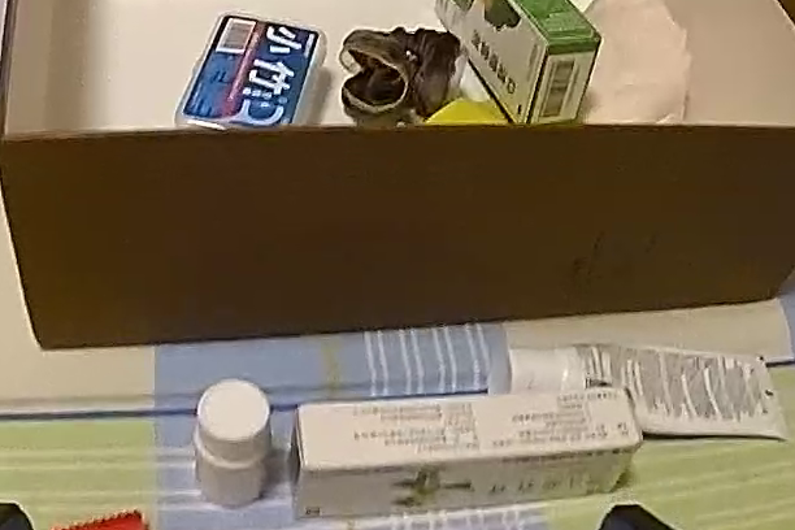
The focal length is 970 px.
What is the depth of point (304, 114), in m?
0.440
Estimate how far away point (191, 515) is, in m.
0.349
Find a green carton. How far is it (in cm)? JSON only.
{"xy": [518, 25], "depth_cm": 44.4}
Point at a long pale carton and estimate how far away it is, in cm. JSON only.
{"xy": [463, 463], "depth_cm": 33.5}
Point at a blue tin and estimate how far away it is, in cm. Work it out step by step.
Location: (248, 73)
Endpoints: (198, 67), (307, 84)
Apparent span = √((307 - 198)² + (84 - 67)²) = 110 px
True span ≈ 5.1 cm
Distance from the camera = focal length · true span / apparent span = 970 · 5.1 / 110 = 45.0 cm
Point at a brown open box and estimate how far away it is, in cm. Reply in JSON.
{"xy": [421, 239], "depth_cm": 35.5}
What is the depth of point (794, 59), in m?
0.403
